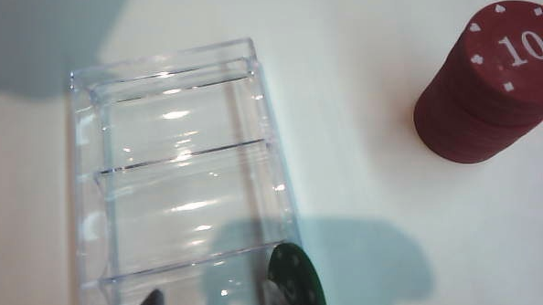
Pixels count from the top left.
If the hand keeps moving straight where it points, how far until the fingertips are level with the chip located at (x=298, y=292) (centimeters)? About 2.2 cm along the axis.
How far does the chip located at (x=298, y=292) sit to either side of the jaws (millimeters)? From here, 22 mm to the right.
